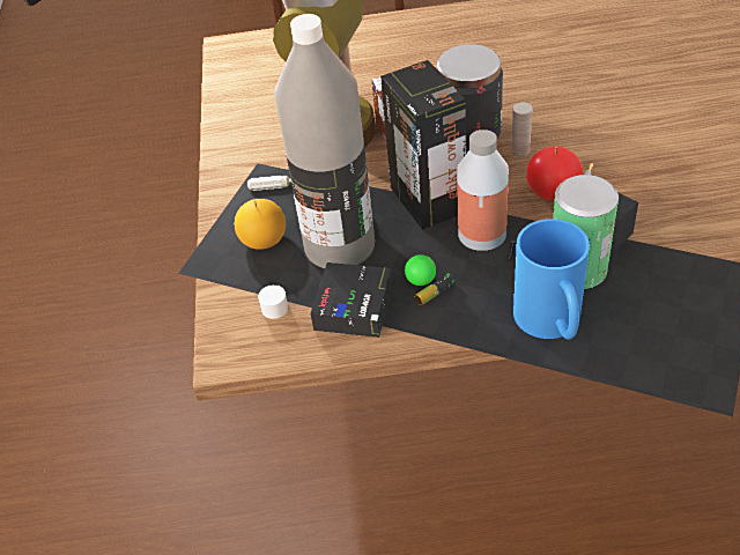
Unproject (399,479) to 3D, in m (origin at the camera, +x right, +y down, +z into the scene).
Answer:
(0.056, 0.386, 1.746)

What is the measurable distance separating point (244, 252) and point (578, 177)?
16.32 inches

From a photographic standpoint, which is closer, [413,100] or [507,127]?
[413,100]

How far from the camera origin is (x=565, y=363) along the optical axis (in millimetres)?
976

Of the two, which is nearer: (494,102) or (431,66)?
(431,66)

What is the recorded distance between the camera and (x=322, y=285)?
1042 millimetres

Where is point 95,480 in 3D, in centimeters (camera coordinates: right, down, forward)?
(-54.4, 40.2, 180.0)

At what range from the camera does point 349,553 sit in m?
1.652

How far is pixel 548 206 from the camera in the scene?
114.3 cm

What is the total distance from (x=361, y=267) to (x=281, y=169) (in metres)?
0.251

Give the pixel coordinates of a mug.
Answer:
[549, 285]

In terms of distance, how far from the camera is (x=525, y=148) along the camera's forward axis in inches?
47.33

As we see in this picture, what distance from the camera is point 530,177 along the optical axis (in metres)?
1.126

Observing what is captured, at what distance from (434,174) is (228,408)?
0.979 metres

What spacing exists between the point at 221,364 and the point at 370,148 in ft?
1.306

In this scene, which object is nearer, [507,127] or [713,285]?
[713,285]

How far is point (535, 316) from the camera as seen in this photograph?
0.979 metres

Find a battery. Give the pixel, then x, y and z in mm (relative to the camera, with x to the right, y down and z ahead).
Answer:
(435, 289), at (75, 14, 1047)

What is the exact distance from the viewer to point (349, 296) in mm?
1026

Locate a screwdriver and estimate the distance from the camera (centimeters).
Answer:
(268, 183), 119.9 centimeters
